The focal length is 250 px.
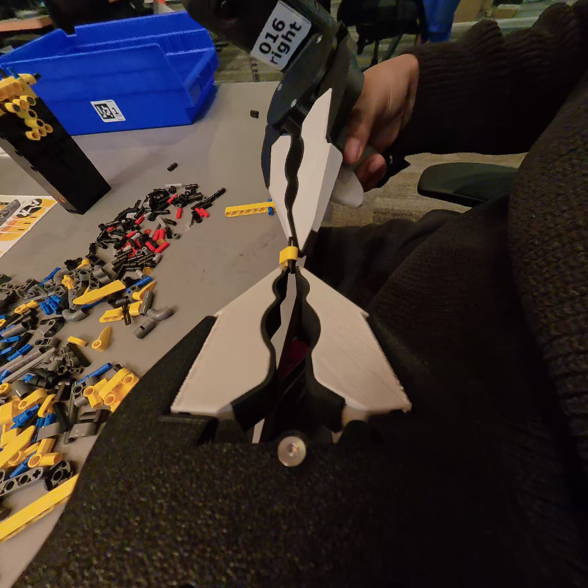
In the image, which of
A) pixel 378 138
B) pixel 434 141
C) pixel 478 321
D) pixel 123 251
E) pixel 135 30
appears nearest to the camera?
pixel 478 321

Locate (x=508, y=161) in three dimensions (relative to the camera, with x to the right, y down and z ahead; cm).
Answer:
(117.4, -72.6, 135.0)

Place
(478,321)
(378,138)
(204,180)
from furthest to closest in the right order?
(204,180) > (378,138) > (478,321)

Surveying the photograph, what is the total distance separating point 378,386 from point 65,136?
40.5cm

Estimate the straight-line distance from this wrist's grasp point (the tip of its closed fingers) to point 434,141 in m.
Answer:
0.21

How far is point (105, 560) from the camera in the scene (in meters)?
0.04

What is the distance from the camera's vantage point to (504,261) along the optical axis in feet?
0.56

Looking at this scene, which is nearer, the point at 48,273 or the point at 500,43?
the point at 500,43

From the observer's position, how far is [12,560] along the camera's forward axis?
13.8 centimetres

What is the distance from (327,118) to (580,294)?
148 mm

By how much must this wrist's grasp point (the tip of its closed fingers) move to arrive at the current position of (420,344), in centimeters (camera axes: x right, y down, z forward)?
(8.9, 5.0, 2.1)

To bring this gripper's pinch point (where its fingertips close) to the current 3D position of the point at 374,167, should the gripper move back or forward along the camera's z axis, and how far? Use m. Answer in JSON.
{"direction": "forward", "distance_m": 0.042}

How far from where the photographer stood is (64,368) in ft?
0.64

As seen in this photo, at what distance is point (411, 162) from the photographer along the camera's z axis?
4.916 ft

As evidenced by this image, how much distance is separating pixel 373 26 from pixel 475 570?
231.7 cm

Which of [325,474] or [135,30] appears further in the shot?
[135,30]

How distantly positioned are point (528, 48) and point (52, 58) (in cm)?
56.4

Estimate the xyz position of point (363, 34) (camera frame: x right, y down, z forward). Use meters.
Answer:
(0.453, -1.688, 1.602)

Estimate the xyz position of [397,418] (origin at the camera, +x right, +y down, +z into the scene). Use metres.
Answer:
(0.026, 0.032, 0.062)

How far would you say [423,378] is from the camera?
0.236 ft

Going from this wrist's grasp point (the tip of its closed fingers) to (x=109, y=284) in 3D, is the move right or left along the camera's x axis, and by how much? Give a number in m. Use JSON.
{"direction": "left", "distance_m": 0.173}

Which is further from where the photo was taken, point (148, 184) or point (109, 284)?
point (148, 184)

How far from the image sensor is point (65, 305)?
22.8cm

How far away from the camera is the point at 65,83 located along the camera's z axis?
0.38 meters

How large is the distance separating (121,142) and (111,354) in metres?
0.40

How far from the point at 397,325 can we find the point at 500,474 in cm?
10.2

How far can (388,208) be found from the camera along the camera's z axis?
1.30 metres
